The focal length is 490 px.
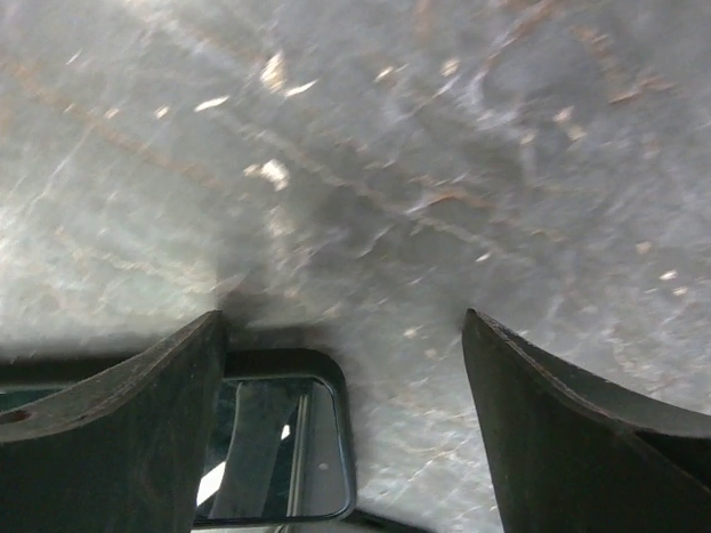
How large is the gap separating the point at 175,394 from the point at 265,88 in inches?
2.93

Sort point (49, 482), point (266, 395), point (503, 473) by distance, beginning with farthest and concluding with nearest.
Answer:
1. point (266, 395)
2. point (503, 473)
3. point (49, 482)

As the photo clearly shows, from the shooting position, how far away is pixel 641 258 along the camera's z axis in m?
0.14

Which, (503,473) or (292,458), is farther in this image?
(292,458)

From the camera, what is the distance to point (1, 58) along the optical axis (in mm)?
117

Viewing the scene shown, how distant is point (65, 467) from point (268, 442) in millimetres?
108

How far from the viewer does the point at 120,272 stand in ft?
0.48

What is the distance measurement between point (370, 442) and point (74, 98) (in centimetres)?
14.2

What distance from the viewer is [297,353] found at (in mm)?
158

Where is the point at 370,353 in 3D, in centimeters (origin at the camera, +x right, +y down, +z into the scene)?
(0.5, 2.8, 15.9)

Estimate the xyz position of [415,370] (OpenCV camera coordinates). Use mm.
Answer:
(20, 34, 162)

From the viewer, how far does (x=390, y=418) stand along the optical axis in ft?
0.56

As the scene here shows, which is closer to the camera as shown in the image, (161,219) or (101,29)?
(101,29)

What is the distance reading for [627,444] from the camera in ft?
0.21

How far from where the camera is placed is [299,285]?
14.7cm

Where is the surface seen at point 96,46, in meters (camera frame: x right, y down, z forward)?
(-0.062, -0.052, 0.115)

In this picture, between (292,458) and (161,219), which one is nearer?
(161,219)

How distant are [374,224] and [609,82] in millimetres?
68

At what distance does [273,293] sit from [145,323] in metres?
0.04

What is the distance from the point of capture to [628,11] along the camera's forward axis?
112mm

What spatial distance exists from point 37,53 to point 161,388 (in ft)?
0.28

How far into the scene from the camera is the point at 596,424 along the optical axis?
0.232 feet

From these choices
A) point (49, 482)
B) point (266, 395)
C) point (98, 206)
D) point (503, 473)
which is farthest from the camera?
point (266, 395)
